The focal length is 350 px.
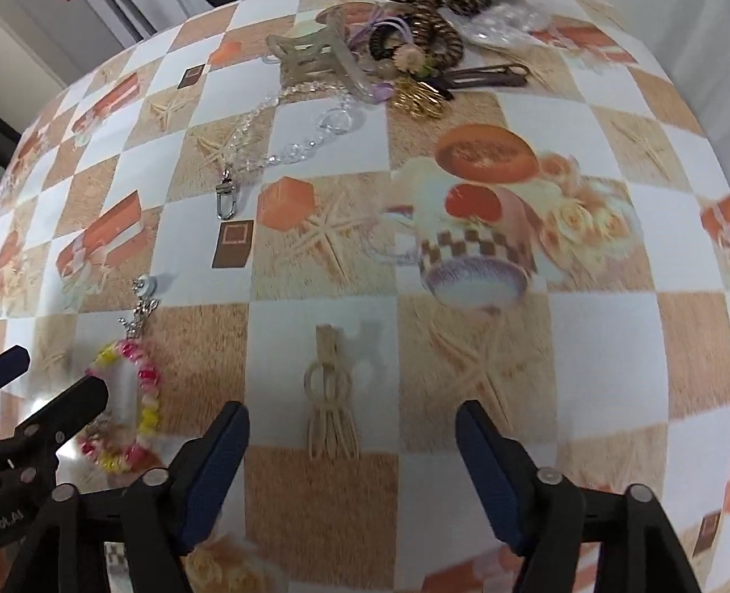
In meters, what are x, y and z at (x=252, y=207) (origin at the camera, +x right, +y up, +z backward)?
(-0.056, 0.045, -0.167)

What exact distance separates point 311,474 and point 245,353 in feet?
0.194

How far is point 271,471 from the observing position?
12.9 centimetres

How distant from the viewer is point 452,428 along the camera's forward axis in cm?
12.6

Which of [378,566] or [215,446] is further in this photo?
[378,566]

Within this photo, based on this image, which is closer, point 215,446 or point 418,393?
point 215,446

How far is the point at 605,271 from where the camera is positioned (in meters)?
0.135

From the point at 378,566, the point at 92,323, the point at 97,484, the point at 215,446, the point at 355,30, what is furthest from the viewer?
the point at 355,30

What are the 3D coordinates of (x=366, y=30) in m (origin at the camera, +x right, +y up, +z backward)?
(0.003, 0.181, -0.187)

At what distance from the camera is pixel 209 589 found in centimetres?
11.3

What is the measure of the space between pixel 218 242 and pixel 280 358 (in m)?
0.069

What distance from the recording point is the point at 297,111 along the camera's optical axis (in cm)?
18.3

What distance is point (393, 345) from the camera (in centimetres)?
13.9

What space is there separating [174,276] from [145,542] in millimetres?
142

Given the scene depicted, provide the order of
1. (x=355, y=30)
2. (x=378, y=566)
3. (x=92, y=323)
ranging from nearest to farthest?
(x=378, y=566), (x=92, y=323), (x=355, y=30)

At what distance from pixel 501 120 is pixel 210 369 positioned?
19.7 centimetres

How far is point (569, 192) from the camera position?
0.487ft

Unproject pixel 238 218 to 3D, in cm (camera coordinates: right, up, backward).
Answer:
(-6.4, 4.0, -16.6)

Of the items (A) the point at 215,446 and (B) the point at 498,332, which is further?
(B) the point at 498,332

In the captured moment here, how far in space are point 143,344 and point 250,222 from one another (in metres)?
0.085

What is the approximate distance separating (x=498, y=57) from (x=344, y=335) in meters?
0.203

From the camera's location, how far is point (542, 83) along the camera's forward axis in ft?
0.562

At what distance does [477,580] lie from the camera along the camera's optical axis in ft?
0.343
